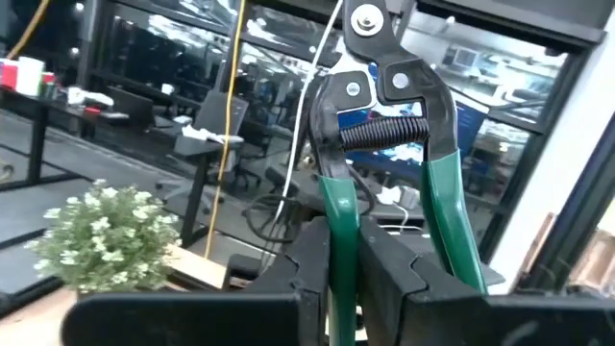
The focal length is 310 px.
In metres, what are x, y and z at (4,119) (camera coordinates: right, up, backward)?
(-3.629, 0.667, -3.652)

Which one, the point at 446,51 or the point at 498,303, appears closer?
the point at 498,303

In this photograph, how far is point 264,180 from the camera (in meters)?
3.622

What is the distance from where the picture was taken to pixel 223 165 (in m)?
2.383

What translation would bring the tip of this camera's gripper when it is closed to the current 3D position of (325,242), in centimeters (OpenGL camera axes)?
(-0.6, 0.1, 2.7)

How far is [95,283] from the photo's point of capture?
0.425 metres

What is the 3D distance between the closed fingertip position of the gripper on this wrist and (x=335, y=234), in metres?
0.016

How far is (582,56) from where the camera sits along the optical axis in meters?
2.889

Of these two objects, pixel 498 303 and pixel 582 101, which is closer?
pixel 498 303

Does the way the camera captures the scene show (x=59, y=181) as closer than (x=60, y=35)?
Yes

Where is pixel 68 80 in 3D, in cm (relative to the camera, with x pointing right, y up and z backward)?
(-291.1, 115.2, -370.2)

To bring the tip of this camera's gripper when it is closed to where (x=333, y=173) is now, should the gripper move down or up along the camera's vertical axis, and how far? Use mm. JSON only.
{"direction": "up", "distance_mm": 20}

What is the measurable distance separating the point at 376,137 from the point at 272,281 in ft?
0.191

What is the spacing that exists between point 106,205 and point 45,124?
8.889 ft

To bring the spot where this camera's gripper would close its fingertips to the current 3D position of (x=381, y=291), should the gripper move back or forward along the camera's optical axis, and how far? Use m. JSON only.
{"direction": "back", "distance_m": 0.035}

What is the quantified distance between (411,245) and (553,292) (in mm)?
637

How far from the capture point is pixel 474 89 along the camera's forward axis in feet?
10.371

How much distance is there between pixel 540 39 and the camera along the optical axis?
9.373 feet

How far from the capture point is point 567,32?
2.682 metres

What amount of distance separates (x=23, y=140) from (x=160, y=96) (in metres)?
1.446

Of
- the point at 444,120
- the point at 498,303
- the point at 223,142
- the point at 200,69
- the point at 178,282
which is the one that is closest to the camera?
the point at 498,303

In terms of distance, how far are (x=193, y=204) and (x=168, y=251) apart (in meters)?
1.857

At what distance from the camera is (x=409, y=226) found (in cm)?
126.0

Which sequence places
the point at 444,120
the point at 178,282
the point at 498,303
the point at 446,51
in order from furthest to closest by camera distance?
1. the point at 446,51
2. the point at 178,282
3. the point at 444,120
4. the point at 498,303

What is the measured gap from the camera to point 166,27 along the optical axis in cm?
347.9

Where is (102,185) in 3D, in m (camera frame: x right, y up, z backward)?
(-0.337, -0.015, -0.500)

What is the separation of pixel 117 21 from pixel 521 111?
452.0 centimetres
